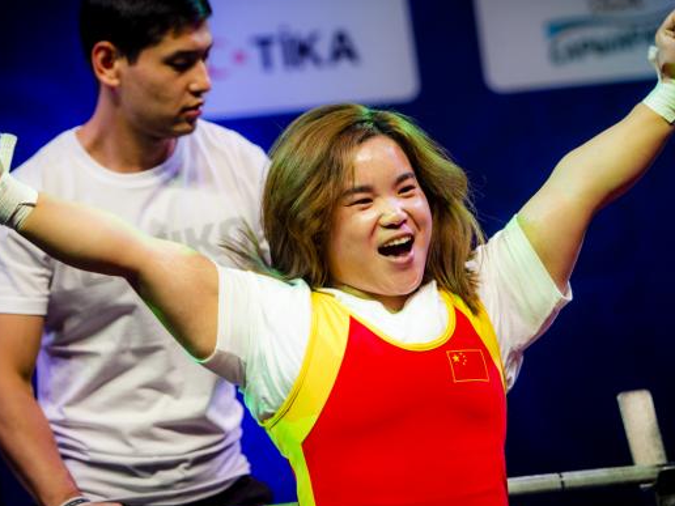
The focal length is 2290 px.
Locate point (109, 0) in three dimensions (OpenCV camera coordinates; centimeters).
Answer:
(-54, -60, 546)

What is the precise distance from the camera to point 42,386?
5489 millimetres

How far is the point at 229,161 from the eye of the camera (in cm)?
565

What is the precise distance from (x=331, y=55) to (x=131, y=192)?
88.8 inches

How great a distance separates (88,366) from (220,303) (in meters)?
1.28

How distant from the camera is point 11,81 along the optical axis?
712 centimetres

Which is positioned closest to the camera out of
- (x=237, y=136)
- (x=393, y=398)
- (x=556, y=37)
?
(x=393, y=398)

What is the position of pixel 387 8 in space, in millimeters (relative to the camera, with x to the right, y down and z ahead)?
(168, -815, 7643)

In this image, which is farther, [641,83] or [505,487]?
[641,83]

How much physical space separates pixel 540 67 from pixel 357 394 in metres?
4.08

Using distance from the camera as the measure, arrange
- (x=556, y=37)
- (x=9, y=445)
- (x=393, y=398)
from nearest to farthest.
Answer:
(x=393, y=398), (x=9, y=445), (x=556, y=37)

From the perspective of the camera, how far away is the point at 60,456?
16.5 ft

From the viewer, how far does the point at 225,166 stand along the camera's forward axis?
5.63 metres

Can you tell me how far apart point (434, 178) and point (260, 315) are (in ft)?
1.97

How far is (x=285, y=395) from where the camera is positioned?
399 centimetres

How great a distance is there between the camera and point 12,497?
7217mm

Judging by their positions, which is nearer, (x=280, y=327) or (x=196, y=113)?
(x=280, y=327)

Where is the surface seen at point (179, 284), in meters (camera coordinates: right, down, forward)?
(-0.27, 0.05, 3.95)

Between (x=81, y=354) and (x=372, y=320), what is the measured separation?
134cm

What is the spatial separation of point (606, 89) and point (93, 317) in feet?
10.3

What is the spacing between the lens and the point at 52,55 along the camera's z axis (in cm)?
719

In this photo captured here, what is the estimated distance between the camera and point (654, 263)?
799 centimetres

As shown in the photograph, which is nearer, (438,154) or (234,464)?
(438,154)
